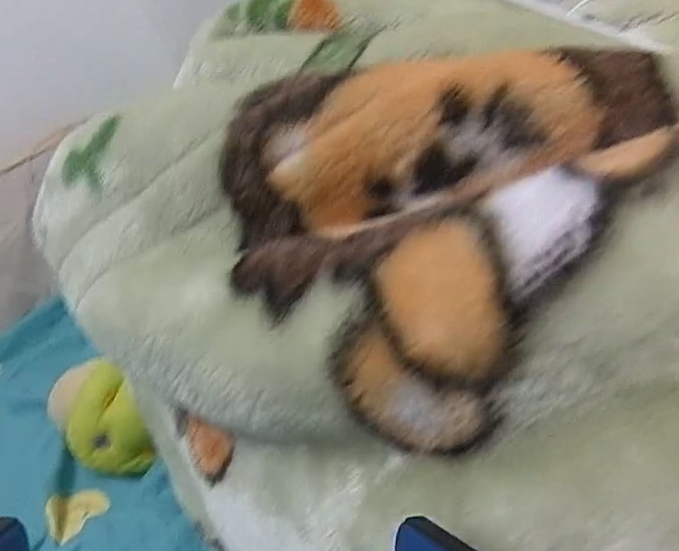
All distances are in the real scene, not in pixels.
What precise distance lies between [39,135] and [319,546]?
1.230 metres

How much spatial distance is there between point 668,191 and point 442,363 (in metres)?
0.064

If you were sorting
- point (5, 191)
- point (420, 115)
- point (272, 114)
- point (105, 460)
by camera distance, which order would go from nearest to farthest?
point (420, 115), point (272, 114), point (105, 460), point (5, 191)

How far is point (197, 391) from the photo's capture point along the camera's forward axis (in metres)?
0.228

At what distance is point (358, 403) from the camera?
173mm

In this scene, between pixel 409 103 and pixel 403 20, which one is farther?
pixel 403 20

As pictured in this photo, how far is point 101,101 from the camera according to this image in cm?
128.9

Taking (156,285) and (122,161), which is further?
(122,161)

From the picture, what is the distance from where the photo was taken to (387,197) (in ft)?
0.711

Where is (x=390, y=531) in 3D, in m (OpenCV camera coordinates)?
(0.016, 0.071, 0.180)

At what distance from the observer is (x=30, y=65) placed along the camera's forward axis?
120.3cm

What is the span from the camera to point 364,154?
0.214 m

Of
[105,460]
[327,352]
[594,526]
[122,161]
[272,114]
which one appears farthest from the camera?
[105,460]

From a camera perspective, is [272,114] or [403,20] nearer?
[272,114]

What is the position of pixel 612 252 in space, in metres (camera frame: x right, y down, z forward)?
(0.056, -0.006, 0.130)

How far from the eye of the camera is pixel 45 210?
329 mm

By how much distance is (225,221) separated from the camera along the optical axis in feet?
0.820

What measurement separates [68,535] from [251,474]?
0.339 metres

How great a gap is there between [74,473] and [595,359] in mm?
575

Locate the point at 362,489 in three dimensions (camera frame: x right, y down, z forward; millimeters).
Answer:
(8, 62, 192)

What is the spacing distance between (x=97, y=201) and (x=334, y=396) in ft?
0.550

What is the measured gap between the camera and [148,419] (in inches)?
15.68
